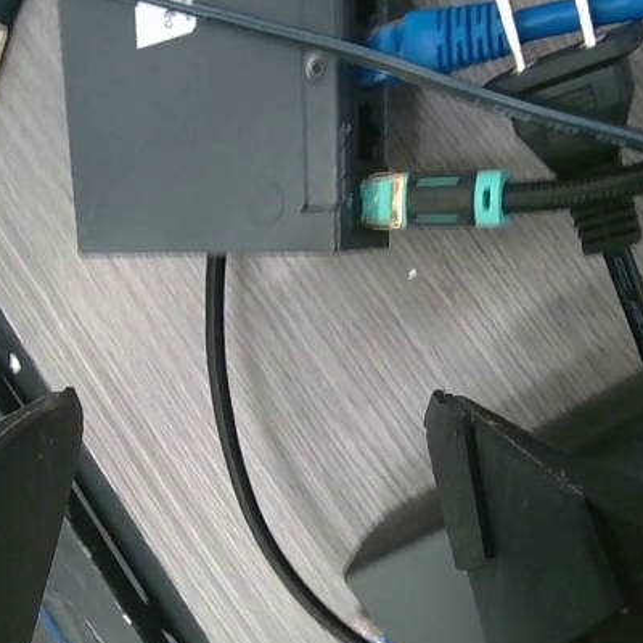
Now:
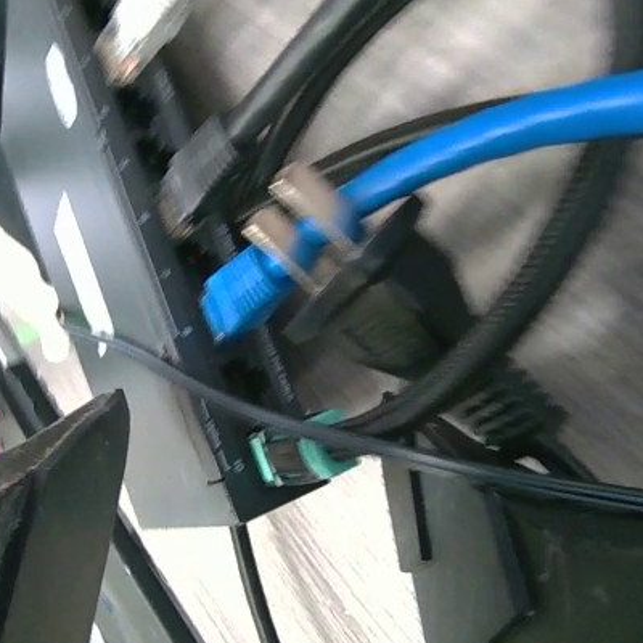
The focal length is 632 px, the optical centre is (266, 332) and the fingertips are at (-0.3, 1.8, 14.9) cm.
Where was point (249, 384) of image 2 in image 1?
[369, 133]
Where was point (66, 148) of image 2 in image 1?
out of view
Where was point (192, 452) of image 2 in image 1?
[299, 171]
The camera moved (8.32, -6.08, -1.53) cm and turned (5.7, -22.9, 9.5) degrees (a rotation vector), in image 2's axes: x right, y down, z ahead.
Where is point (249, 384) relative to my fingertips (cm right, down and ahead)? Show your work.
Same point in image 1: (369, 133)
Lens distortion: small
Corrected for the turn = (369, 133) rotated by (-5.7, 22.9, -9.5) degrees = (618, 138)
Parallax in x = 618 - 249 = 369 px
Pixels from centre = 618 - 266 = 352 px
Depth = (focal length * move right - pixels from centre * move ahead) / parallax = (632 * 8.32 - 352 * (-1.53)) / 369 = (5258.24 - (-538.56)) / 369 = 5796.8 / 369 = 15.7 cm
Right of the camera = (x - centre x) * depth / focal length = (249 - 266) * 15.7 / 632 = -0.4 cm
Down from the camera = (y - centre y) * depth / focal length = (384 - 332) * 15.7 / 632 = 1.3 cm
Offset = (right, down, depth) - fingertips = (-0.4, 1.3, 15.7) - (-0.3, 1.8, 14.9) = (-0.1, -0.5, 0.8) cm
If I closed now, would that point be between the fingertips? maybe
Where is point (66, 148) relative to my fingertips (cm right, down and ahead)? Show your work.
Same point in image 1: out of view, so can't triangulate
Depth by eye ~ 17.0 cm
Right of the camera = (x - centre x) * depth / focal length = (66 - 266) * 17.0 / 632 = -5.4 cm
Down from the camera = (y - centre y) * depth / focal length = (148 - 332) * 17.0 / 632 = -4.9 cm
Offset = (right, down, depth) - fingertips = (-5.4, -4.9, 17.0) - (-0.3, 1.8, 14.9) = (-5.1, -6.7, 2.1) cm
If I closed now, would that point be between the fingertips? no
